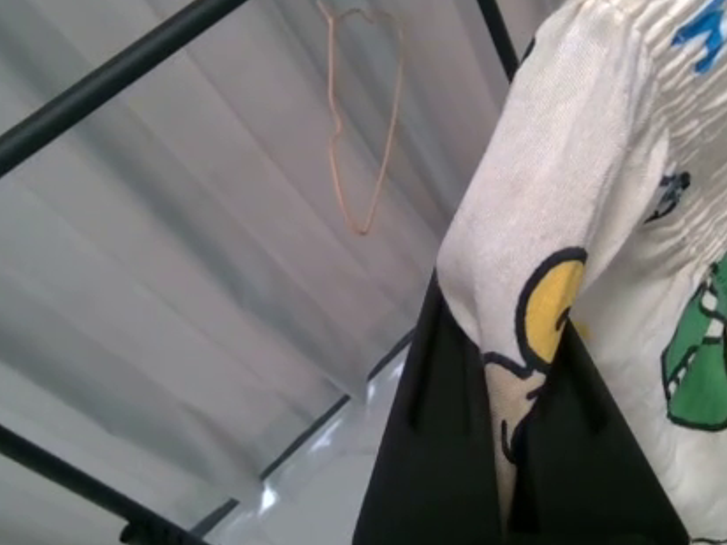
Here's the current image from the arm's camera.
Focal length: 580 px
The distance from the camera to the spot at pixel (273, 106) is 1.3 m.
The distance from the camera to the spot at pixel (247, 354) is 1.5 m.
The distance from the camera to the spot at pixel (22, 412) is 1.3 m.
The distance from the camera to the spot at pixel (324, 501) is 1.5 m.
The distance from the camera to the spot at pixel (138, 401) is 1.4 m.
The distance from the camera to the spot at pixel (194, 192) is 1.3 m.
